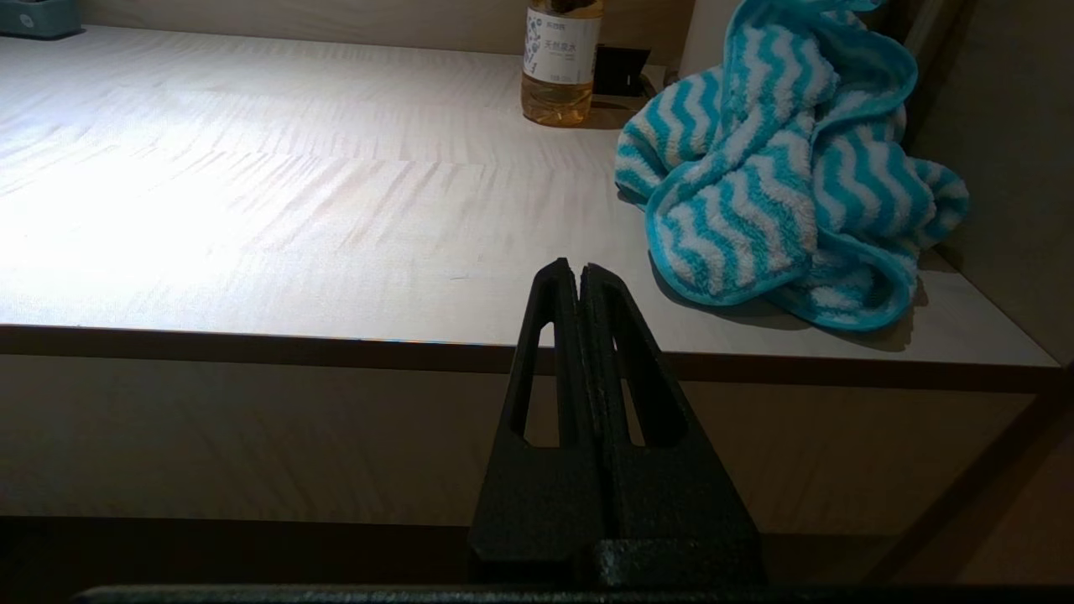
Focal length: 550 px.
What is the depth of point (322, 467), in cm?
31.6
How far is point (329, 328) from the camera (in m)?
0.268
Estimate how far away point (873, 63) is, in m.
0.328
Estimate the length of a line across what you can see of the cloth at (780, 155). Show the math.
True span: about 19.1 cm
Edges: (726, 37), (862, 330)
Apparent span = sqrt((862 - 726)^2 + (330 - 37)^2) = 323 px
